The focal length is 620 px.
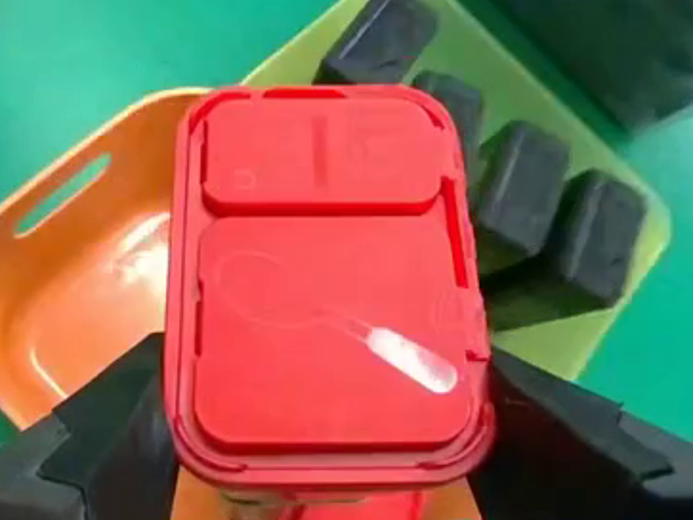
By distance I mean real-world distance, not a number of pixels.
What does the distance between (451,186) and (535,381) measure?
0.032 m

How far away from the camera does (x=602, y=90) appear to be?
40.1 cm

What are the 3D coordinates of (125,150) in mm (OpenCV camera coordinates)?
(-86, -43, 231)

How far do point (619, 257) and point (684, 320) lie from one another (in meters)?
0.154

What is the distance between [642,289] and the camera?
0.389m

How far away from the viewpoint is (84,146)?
0.209m

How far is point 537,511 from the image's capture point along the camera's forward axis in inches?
3.14

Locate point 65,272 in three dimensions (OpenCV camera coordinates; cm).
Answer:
(-12.3, 0.6, 25.8)

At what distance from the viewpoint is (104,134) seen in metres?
0.213

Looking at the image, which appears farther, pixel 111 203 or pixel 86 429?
pixel 111 203

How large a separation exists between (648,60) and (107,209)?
0.993ft

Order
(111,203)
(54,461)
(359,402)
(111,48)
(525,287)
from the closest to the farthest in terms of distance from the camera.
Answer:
(54,461) < (359,402) < (111,203) < (525,287) < (111,48)

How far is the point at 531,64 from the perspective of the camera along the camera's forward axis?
0.404 meters

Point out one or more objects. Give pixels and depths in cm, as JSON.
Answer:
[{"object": "red lid", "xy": [327, 280], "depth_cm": 9.0}]

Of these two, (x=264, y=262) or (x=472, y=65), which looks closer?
(x=264, y=262)

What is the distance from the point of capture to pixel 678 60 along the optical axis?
1.163ft

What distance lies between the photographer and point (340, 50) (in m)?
0.251

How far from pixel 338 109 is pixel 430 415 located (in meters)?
0.050
